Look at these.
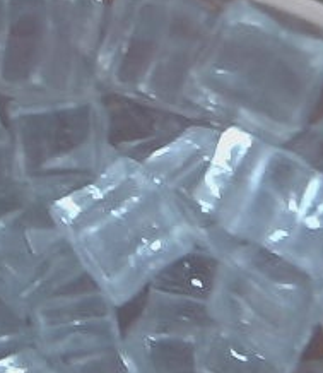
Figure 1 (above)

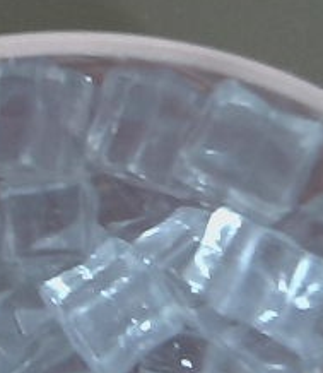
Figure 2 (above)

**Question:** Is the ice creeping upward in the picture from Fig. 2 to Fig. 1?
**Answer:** Yes.

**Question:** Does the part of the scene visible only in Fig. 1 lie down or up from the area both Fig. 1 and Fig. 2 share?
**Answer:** Down.

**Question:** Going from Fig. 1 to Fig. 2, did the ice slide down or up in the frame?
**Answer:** Down.

